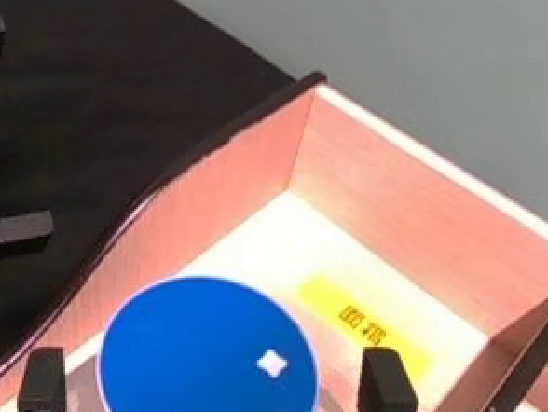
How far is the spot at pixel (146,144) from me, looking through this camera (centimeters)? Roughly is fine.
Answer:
43 centimeters
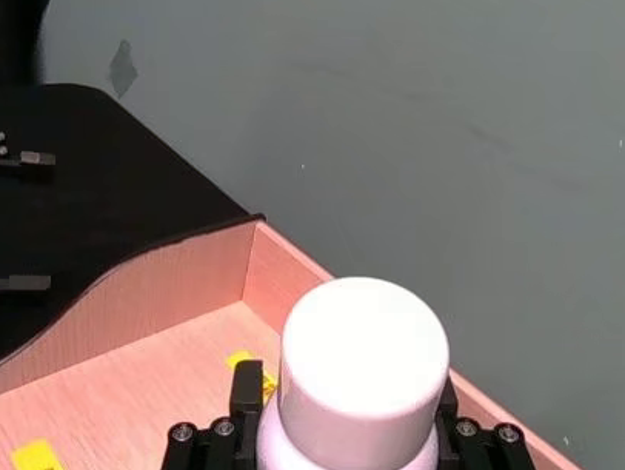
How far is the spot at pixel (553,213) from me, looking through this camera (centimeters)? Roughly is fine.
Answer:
38 centimeters
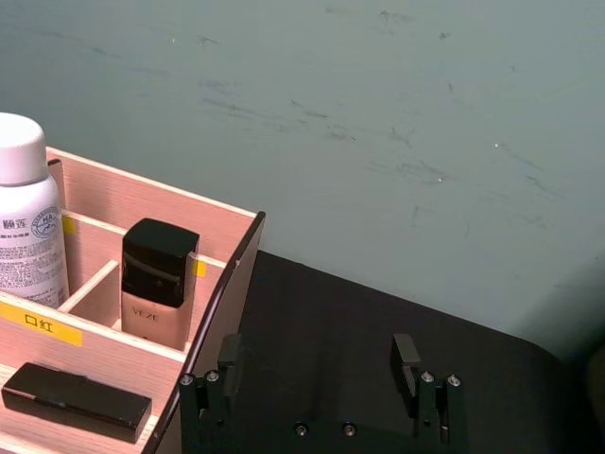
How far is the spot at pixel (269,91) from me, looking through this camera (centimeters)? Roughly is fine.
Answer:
39 centimeters
